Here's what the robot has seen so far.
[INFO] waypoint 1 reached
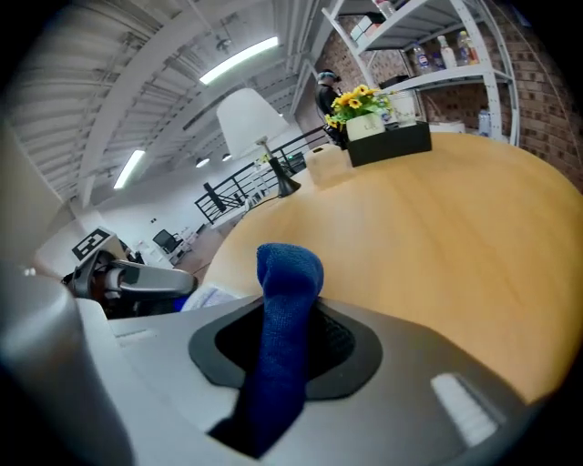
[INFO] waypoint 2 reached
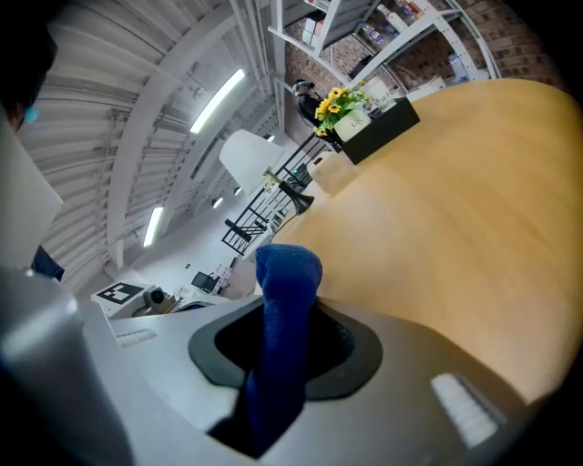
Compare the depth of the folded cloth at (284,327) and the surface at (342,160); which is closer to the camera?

The folded cloth at (284,327)

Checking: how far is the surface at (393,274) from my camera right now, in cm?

13.3 centimeters

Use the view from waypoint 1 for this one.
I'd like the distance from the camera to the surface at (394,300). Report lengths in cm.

10.1 centimeters

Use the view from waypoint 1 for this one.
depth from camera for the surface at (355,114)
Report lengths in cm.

33.9 centimeters

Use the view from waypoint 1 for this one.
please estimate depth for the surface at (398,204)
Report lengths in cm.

18.8 centimeters

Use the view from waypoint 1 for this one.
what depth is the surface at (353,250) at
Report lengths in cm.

17.1 centimeters

